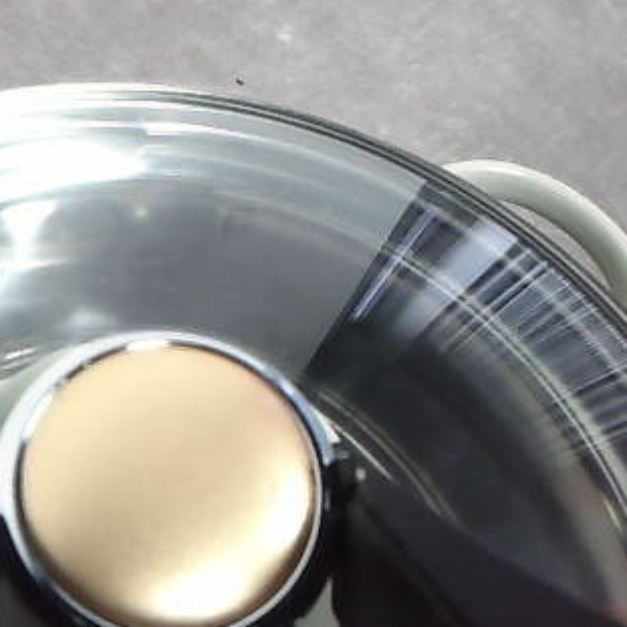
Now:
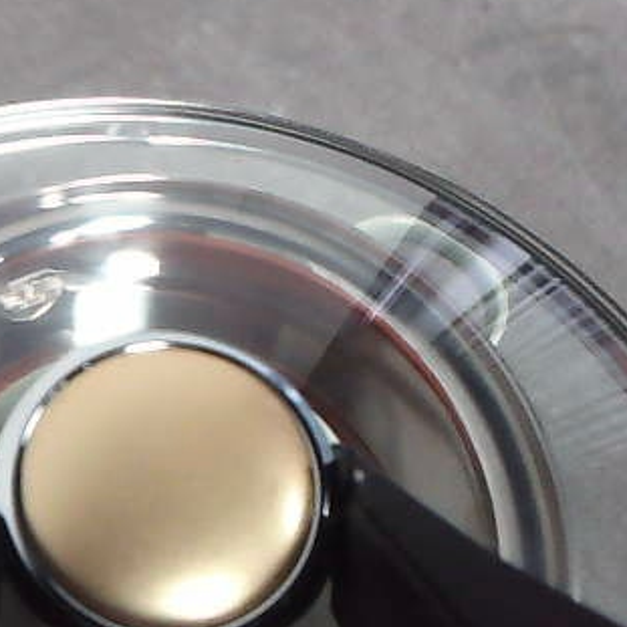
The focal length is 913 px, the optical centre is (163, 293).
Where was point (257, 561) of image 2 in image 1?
moved
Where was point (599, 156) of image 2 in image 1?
out of view
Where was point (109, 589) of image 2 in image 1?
moved
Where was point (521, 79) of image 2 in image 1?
out of view
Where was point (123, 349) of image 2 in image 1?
moved
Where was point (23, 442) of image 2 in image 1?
moved
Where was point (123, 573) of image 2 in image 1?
moved
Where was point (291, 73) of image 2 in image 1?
out of view
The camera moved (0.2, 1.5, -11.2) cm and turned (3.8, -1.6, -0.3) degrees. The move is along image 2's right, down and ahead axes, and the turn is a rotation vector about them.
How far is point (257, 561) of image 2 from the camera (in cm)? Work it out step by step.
In image 1: it moved, so can't triangulate
Depth ≈ 10.4 cm
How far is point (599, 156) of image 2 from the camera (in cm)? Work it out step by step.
In image 1: out of view, so can't triangulate
Depth ≈ 55.6 cm
